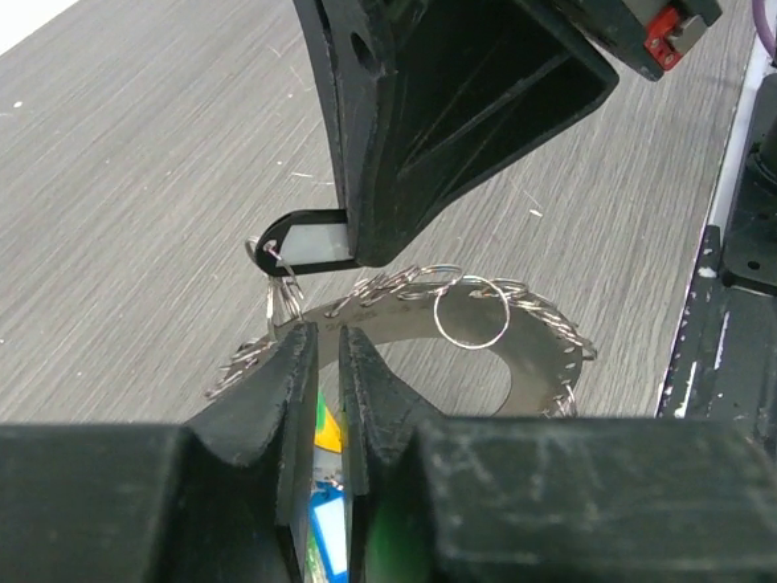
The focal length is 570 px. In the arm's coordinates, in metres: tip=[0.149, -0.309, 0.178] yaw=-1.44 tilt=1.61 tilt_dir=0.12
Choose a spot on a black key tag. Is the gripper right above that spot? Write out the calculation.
Black key tag: pixel (302, 245)
Spot straight below the gripper: (383, 534)
Gap right in the picture ≈ -0.005 m
Gap up in the picture ≈ 0.019 m
Picture right, in the arm's axes = (cos(yaw), sin(yaw)) = (cos(-1.44), sin(-1.44)) = (0.130, -0.991)
Picture up, in the arm's axes = (-sin(yaw), cos(yaw)) = (0.991, 0.130)
Move = gap right · picture right + gap up · picture up = -0.005 · (0.130, -0.991) + 0.019 · (0.991, 0.130) = (0.018, 0.007) m
Target = tip + move = (0.149, -0.309) + (0.018, 0.007) = (0.167, -0.302) m
Distance to move = √(0.018² + 0.007²) = 0.019 m
Lined up (within 0.02 m)? 0.019 < 0.02, so yes
